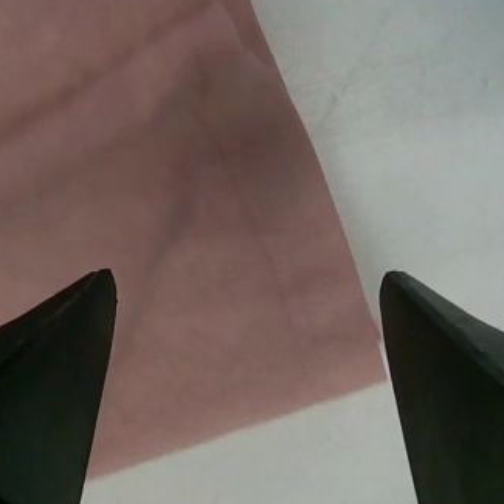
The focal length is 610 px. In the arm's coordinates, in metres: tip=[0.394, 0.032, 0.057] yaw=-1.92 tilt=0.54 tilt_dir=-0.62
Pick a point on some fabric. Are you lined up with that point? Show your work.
Fabric: at (14, 82)
Where the gripper would land: (225, 218)
Error right in the image ≈ -0.058 m
Error up in the image ≈ 0.044 m
Image right, in the arm's axes = (cos(yaw), sin(yaw)) = (cos(-1.92), sin(-1.92)) = (-0.342, -0.940)
Image up, in the arm's axes = (-sin(yaw), cos(yaw)) = (0.940, -0.342)
Move = error right · image right + error up · image up = -0.058 · (-0.342, -0.940) + 0.044 · (0.940, -0.342) = (0.061, 0.039) m
Goal = tip + move = (0.394, 0.032) + (0.061, 0.039) = (0.455, 0.071) m
Length of the move = √(0.061² + 0.039²) = 0.072 m
Lined up (within 0.02 m)? 0.072 ≥ 0.02, so no
